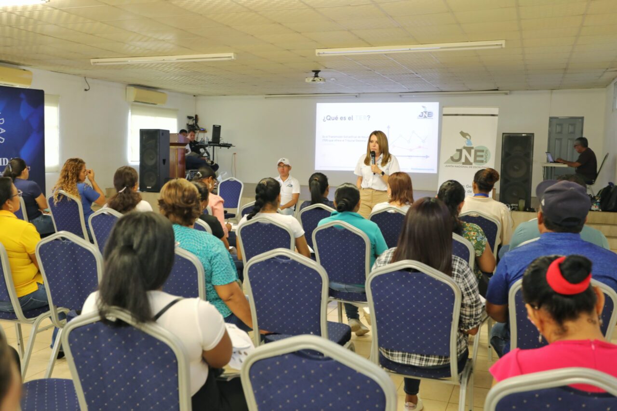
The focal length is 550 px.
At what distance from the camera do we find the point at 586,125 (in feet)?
37.7

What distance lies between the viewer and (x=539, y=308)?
1.47 metres

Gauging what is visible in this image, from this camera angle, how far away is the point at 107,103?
11703 millimetres

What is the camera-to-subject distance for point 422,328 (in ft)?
7.59

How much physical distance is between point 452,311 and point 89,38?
6.39 m

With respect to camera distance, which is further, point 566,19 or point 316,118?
point 316,118

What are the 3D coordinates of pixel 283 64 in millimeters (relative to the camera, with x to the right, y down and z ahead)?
(-405, -2301, 8906)

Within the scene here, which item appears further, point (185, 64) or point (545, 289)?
point (185, 64)

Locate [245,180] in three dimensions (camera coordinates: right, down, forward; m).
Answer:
(-1.70, -0.68, 14.77)

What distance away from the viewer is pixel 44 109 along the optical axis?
10.1 metres

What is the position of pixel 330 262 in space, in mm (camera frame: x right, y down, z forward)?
(146, 374, 3562)

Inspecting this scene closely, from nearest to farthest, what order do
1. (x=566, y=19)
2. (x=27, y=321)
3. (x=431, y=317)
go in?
(x=431, y=317) → (x=27, y=321) → (x=566, y=19)

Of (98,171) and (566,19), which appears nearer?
(566,19)

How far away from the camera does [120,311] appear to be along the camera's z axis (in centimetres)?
148

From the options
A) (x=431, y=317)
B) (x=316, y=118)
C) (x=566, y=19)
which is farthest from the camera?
(x=316, y=118)

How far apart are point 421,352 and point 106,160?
10765 mm

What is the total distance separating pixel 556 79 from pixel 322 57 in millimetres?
4845

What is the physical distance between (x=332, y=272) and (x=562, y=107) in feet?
32.7

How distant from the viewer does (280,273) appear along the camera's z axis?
8.25 feet

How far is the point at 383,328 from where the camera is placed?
2.40m

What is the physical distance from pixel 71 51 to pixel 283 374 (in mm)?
7919

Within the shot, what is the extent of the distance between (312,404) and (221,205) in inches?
157

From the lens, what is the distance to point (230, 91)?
13.5 m
